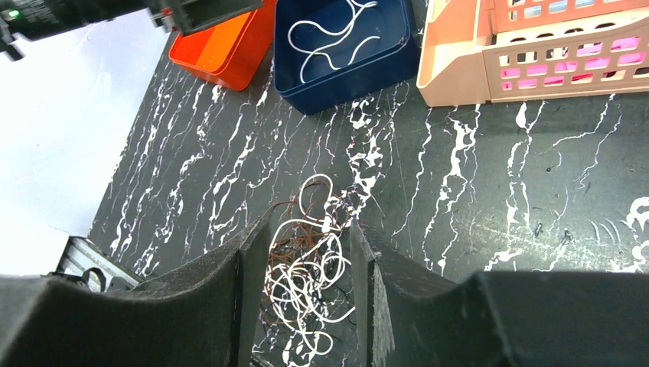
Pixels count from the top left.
(1) Does the spot at pixel x=610, y=253 or the spot at pixel x=187, y=173 sit farther from the camera?
Solution: I'd go with the spot at pixel x=187, y=173.
(2) What's the 3D distance the spot at pixel x=298, y=42 to the spot at pixel x=417, y=119 (centimetres)?
Solution: Approximately 25 centimeters.
(3) Find the depth of the spot at pixel x=239, y=215. Answer in centimetres.
Solution: Looks like 49 centimeters.
